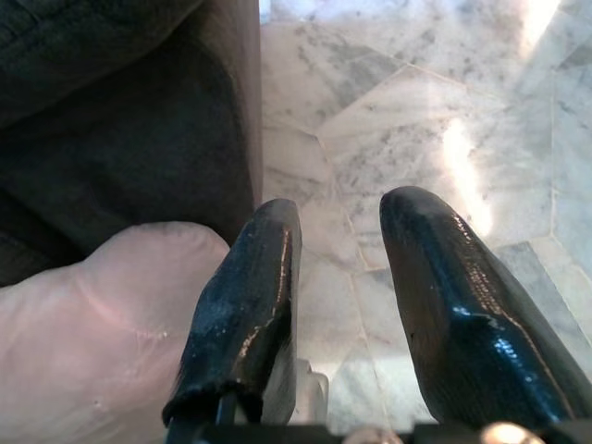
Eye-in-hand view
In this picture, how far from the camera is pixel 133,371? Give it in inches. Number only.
13.5
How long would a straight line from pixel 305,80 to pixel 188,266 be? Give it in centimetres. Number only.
68.2
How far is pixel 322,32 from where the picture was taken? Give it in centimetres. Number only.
100.0
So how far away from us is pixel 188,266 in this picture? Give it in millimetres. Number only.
344
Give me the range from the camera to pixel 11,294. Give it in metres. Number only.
0.350
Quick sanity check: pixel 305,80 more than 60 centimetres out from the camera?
yep
